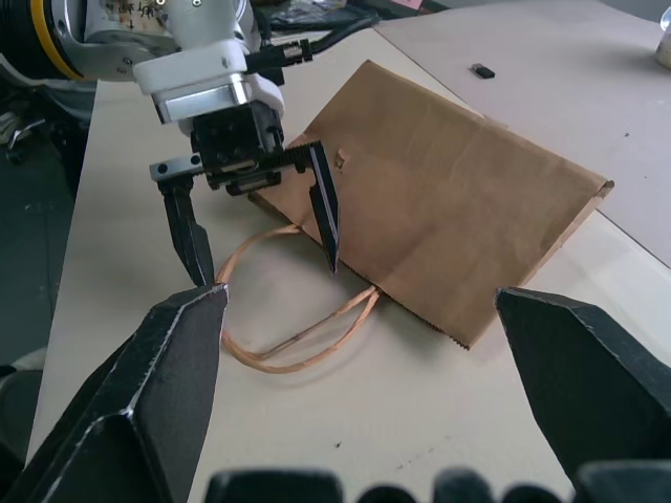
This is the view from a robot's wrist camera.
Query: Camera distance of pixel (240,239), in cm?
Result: About 28.6cm
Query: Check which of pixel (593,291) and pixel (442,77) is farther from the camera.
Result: Pixel (442,77)
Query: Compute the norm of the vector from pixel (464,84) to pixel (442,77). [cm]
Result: About 2.8cm
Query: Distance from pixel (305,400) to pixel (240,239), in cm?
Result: About 12.5cm
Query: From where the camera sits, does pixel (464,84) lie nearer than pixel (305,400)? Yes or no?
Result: No
